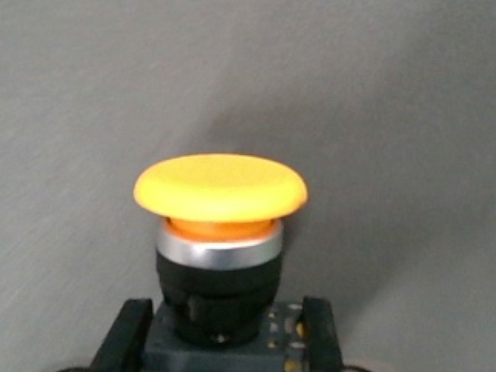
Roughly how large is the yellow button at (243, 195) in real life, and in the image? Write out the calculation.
True size ≈ 3.8 cm
Opposite edges: (134, 195), (306, 195)
Size in the image = 306 − 134 = 172 px
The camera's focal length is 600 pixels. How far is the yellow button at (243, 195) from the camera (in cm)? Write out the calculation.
Distance from the camera = focal length × true size ÷ size in the image = 600 × 3.8 ÷ 172 = 13.3 cm
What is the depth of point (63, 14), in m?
0.16
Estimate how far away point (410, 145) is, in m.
0.17
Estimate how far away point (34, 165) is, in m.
0.17
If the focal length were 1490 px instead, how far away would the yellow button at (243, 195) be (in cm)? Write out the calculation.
Distance from the camera = focal length × true size ÷ size in the image = 1490 × 3.8 ÷ 172 = 32.9 cm
